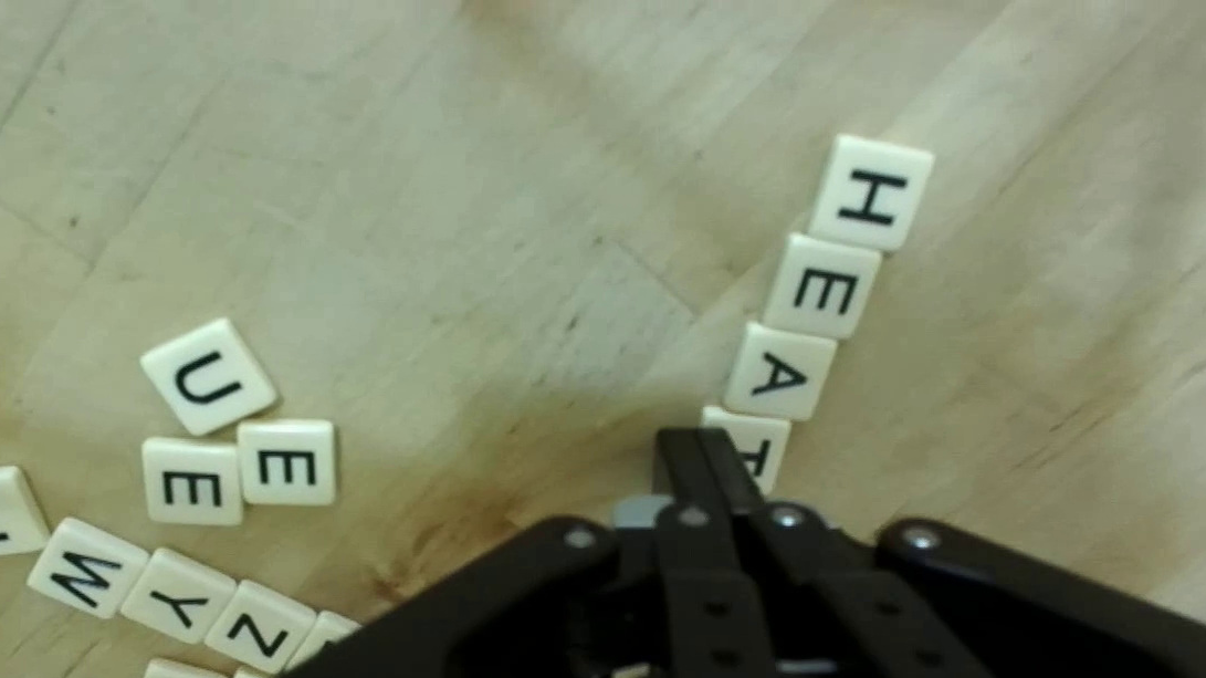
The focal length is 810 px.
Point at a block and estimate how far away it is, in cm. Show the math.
Location: (205, 372)
Endpoints: (181, 335), (235, 420)
Size in the image = sqrt((235 - 181)^2 + (420 - 335)^2) = 101 px
True size ≈ 1.9 cm
Distance from the camera = focal length * true size / size in the image = 810 * 1.9 / 101 = 15.2 cm
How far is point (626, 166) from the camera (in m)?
0.148
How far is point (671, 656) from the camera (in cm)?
8.9
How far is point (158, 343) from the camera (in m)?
0.155
